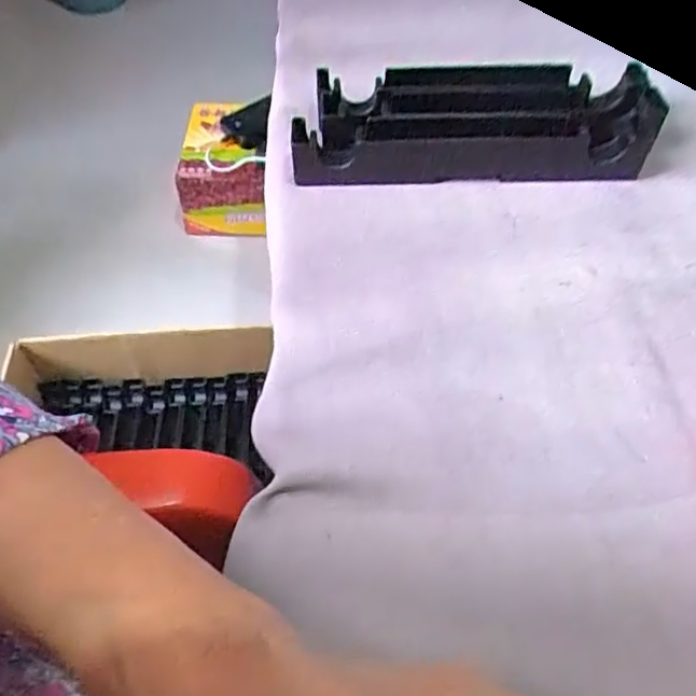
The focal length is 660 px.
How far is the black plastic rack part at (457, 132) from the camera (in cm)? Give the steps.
Endpoints: (291, 127), (665, 120)
Physical size ≈ 22.0 cm
Size in the image = sqrt((665 - 291)^2 + (127 - 120)^2) = 374 px
Depth = focal length * physical size / size in the image = 660 * 22.0 / 374 = 38.8 cm
